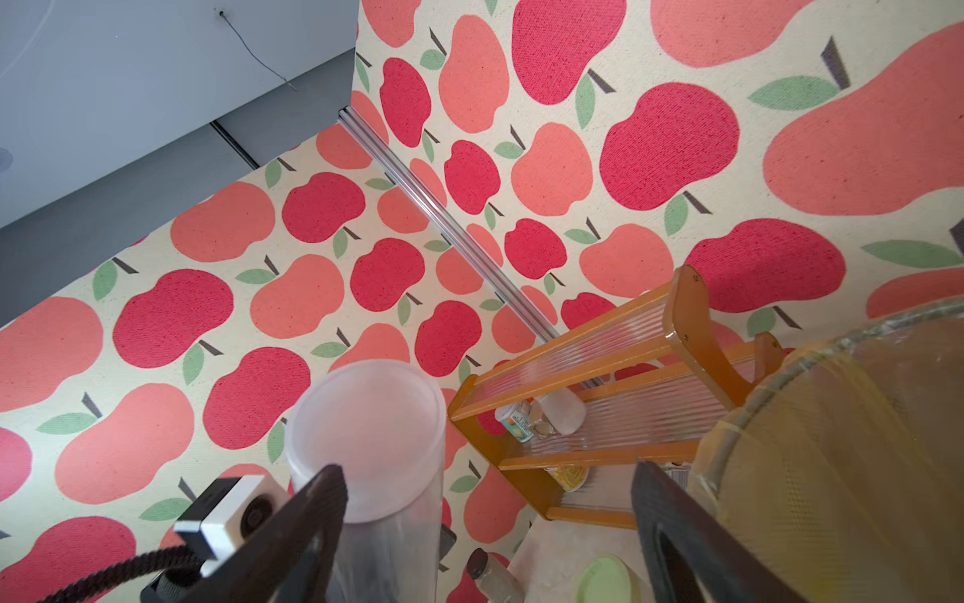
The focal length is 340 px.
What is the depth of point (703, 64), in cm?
37.5
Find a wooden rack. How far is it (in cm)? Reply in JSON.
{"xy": [650, 415], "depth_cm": 47.3}
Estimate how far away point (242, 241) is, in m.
0.716
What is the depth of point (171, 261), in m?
0.662
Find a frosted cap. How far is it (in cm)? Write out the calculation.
Location: (366, 421)
Edges: (285, 441), (443, 441)
Apparent size = 443 - 285 = 158 px
Physical size ≈ 5.2 cm
Distance from the camera = focal length * physical size / apparent size = 340 * 5.2 / 158 = 11.2 cm
